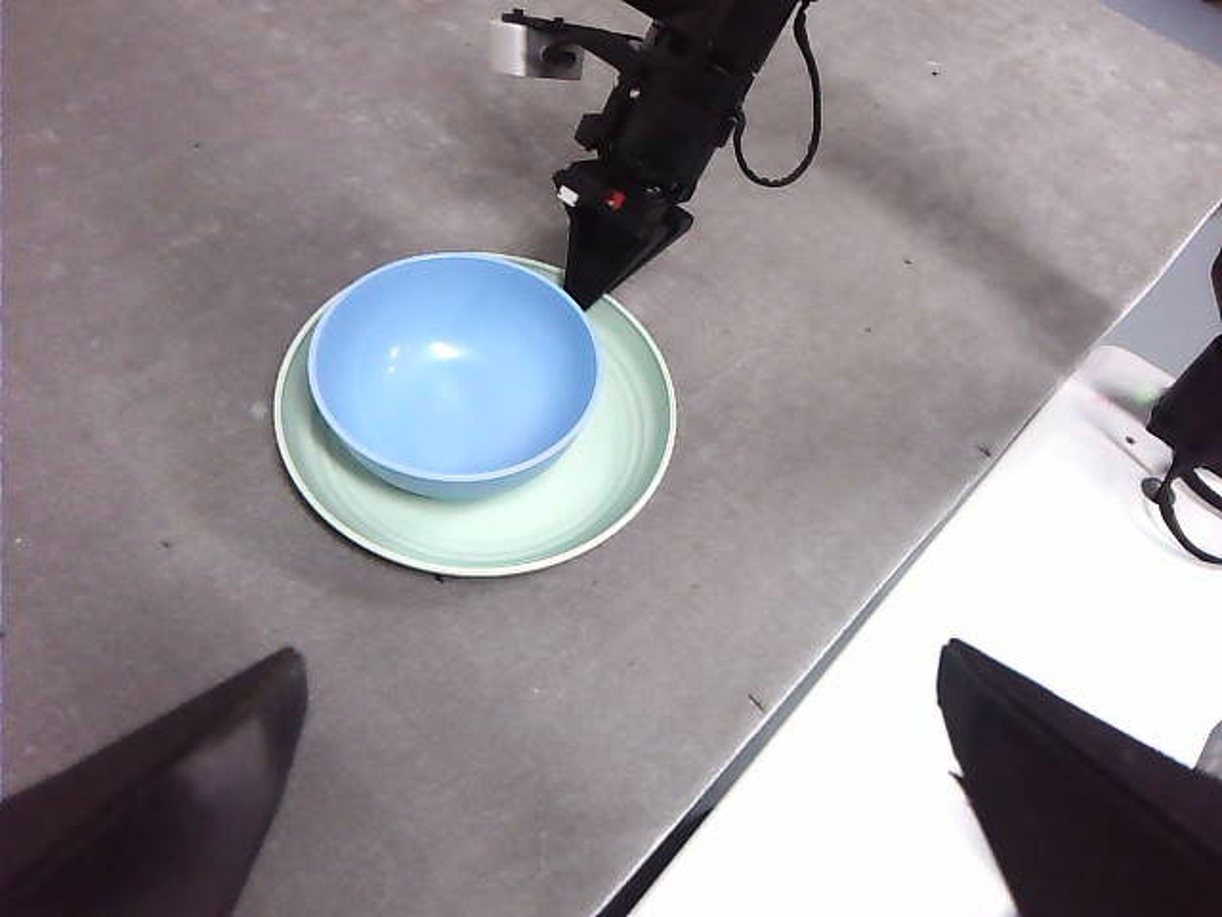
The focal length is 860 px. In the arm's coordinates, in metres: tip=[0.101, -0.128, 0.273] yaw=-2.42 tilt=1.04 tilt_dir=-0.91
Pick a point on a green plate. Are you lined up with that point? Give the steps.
Green plate: pixel (621, 430)
Spot straight below the gripper: below the image
Error right in the image ≈ 0.023 m
Error up in the image ≈ 0.249 m
Image right, in the arm's axes = (cos(yaw), sin(yaw)) = (cos(-2.42), sin(-2.42)) = (-0.751, -0.661)
Image up, in the arm's axes = (-sin(yaw), cos(yaw)) = (0.661, -0.751)
Move = error right × image right + error up × image up = 0.023 × (-0.751, -0.661) + 0.249 × (0.661, -0.751) = (0.147, -0.202) m
Goal = tip + move = (0.101, -0.128) + (0.147, -0.202) = (0.248, -0.330) m
Length of the move = √(0.147² + (-0.202)²) = 0.250 m
Lined up (within 0.02 m)? 0.250 ≥ 0.02, so no
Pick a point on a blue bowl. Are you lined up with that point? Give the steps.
Blue bowl: pixel (453, 369)
Spot straight below the gripper: below the image
Error right in the image ≈ -0.070 m
Error up in the image ≈ 0.279 m
Image right, in the arm's axes = (cos(yaw), sin(yaw)) = (cos(-2.42), sin(-2.42)) = (-0.751, -0.661)
Image up, in the arm's axes = (-sin(yaw), cos(yaw)) = (0.661, -0.751)
Move = error right × image right + error up × image up = -0.070 × (-0.751, -0.661) + 0.279 × (0.661, -0.751) = (0.237, -0.163) m
Goal = tip + move = (0.101, -0.128) + (0.237, -0.163) = (0.338, -0.291) m
Length of the move = √(0.237² + (-0.163)²) = 0.288 m
Lined up (within 0.02 m)? 0.288 ≥ 0.02, so no
